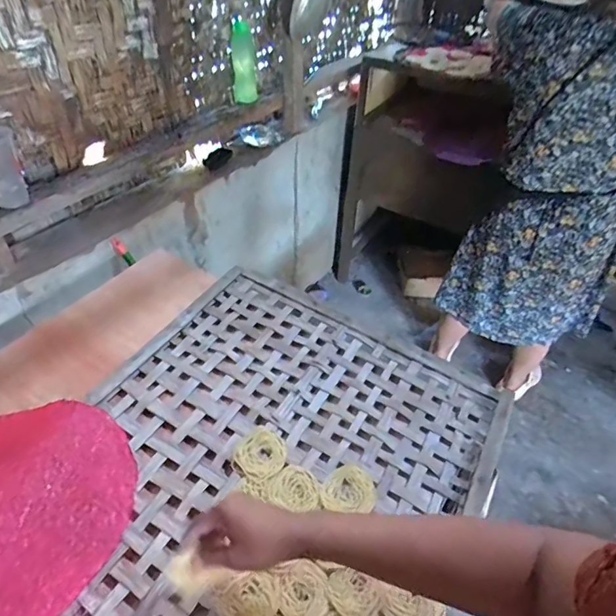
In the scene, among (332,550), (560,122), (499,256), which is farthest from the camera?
(499,256)

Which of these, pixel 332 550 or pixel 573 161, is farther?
pixel 573 161

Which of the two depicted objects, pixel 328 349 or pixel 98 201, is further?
pixel 98 201

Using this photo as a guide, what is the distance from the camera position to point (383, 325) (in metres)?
2.124

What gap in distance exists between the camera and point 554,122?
1138 millimetres

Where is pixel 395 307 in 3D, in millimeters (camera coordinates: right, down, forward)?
(412, -3, 2216)

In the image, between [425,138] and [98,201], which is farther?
[425,138]

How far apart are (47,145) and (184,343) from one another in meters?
0.572

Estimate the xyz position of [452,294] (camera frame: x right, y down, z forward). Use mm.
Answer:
(485, -44, 1583)

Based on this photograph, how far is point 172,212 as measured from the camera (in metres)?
1.251

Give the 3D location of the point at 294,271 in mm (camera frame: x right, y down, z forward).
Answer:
(-57, -148, 1938)

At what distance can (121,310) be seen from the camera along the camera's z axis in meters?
0.945

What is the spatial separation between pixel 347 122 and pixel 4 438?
1601 millimetres

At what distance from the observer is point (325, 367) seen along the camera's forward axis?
84.4 cm

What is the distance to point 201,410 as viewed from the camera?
0.761m

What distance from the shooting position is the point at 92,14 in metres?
1.002

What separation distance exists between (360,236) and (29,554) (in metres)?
1.907

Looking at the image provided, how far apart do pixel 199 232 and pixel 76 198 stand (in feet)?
1.202

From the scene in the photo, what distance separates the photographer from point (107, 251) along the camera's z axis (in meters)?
1.096

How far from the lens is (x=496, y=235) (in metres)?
1.375

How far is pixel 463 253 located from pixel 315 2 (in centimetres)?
87.1

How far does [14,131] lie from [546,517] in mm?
1779

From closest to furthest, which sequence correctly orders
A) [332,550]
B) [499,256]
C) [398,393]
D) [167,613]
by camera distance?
[332,550] → [167,613] → [398,393] → [499,256]
